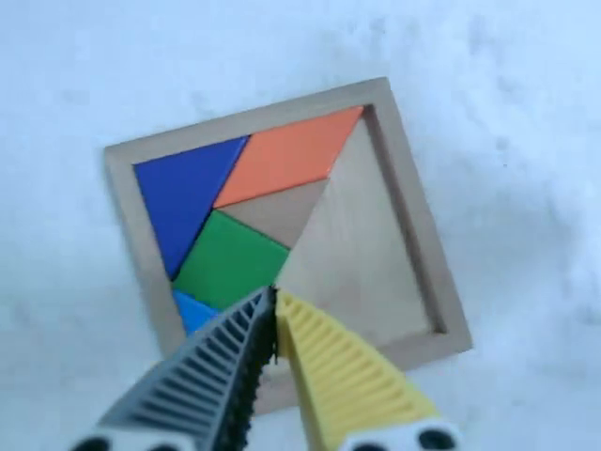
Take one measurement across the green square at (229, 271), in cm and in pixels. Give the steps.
Actual size: about 3.5 cm
Edges: (211, 307), (252, 228)
Apparent size = sqrt((252 - 211)^2 + (307 - 228)^2) = 89 px
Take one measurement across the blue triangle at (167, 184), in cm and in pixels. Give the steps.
Actual size: about 3.4 cm
Edges: (134, 167), (211, 208)
Apparent size = sqrt((211 - 134)^2 + (208 - 167)^2) = 87 px
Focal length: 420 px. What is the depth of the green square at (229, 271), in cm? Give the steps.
Distance = focal length * actual size / apparent size = 420 * 3.5 / 89 = 16.5 cm
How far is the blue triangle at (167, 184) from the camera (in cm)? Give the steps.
Distance = focal length * actual size / apparent size = 420 * 3.4 / 87 = 16.4 cm
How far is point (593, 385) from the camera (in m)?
0.19
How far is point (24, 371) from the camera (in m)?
0.17
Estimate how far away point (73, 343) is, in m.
0.17
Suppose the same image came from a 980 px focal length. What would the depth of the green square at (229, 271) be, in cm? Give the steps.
Distance = focal length * actual size / apparent size = 980 * 3.5 / 89 = 38.5 cm
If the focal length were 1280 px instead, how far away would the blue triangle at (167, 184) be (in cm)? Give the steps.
Distance = focal length * actual size / apparent size = 1280 * 3.4 / 87 = 50.0 cm
